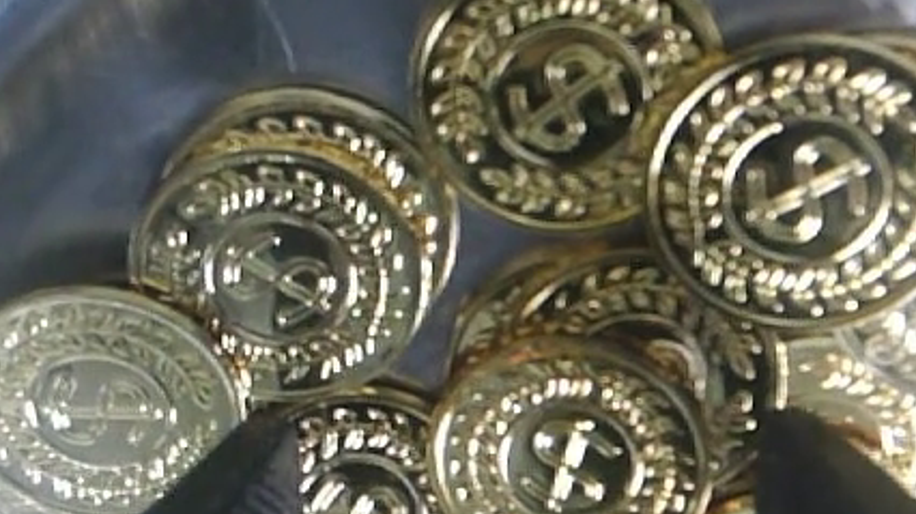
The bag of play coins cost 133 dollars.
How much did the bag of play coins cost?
The bag of play coins cost 133 dollars.
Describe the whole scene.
A number of shiny, gold-coloured coins lie in overlapping piles on a dark bluish-grey surface. Each clearly visible face has a dollar sign in the middle with a leafy wreath pattern around it. Two dark gripper tips reach in from the bottom of the view.
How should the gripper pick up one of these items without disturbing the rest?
Pinch one that lies on top by its rim and lift it slowly so the overlapping ones don't slide.
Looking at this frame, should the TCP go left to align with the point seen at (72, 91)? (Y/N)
Y
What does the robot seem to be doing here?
Probably picking up coins
